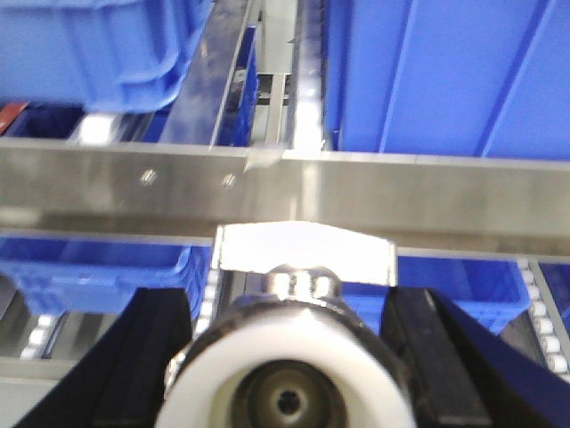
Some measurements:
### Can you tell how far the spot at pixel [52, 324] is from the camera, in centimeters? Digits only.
75.0

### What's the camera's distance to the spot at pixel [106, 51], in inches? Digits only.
13.3

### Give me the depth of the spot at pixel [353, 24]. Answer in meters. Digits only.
0.276

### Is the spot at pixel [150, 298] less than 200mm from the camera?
yes

